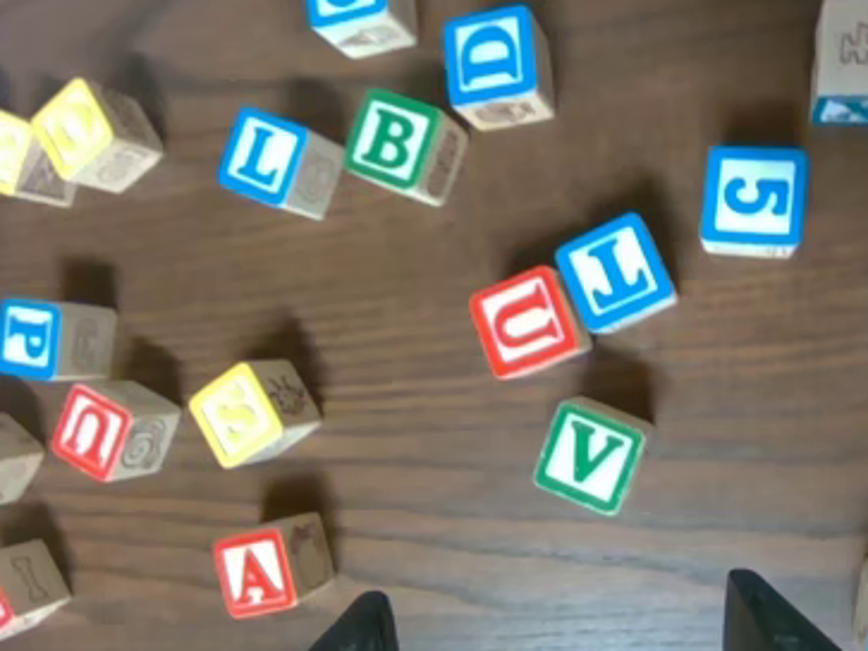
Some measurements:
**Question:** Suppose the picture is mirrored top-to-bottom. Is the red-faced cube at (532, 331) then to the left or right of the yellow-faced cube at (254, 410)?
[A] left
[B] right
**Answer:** [B] right

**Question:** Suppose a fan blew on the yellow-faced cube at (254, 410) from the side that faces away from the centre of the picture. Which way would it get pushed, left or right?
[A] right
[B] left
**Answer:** [A] right

